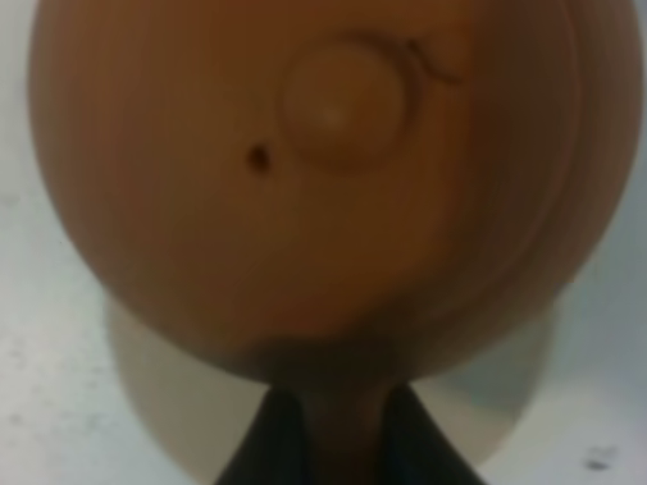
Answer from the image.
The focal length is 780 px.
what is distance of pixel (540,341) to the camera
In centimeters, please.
It's roughly 19.9 centimeters from the lens.
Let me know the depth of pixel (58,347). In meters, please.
About 0.194 meters.
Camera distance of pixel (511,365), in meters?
I'd say 0.200 meters.
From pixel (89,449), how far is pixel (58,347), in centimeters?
Roughly 2.7 centimeters in a straight line.
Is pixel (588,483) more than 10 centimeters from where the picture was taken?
Yes
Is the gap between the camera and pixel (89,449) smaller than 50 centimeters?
Yes
